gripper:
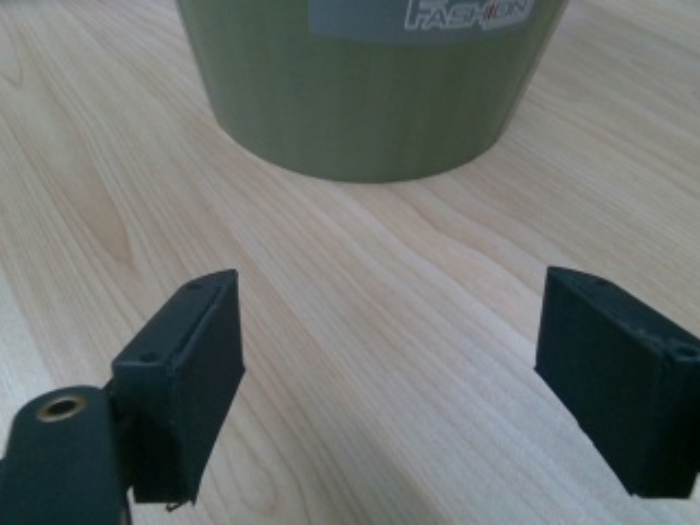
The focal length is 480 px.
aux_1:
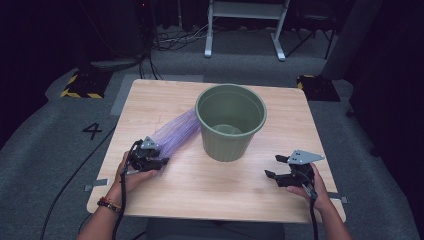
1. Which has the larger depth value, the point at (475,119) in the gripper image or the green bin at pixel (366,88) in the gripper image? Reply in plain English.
In terms of distance to the camera, between the point at (475,119) in the gripper image and the green bin at pixel (366,88) in the gripper image the larger belongs to the point at (475,119) in the gripper image.
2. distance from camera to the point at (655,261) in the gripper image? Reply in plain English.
The estimated depth of the point at (655,261) in the gripper image from the camera is 7.5 inches.
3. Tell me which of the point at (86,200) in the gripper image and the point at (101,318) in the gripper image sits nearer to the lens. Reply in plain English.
Comparing how far the point at (86,200) in the gripper image and the point at (101,318) in the gripper image are from the camera, the nearer is the point at (101,318) in the gripper image.
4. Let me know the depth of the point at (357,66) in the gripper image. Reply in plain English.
The depth at the point at (357,66) in the gripper image is 6.4 inches.
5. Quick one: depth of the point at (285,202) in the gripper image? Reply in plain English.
The camera is separated from the point at (285,202) in the gripper image by 7.9 inches.
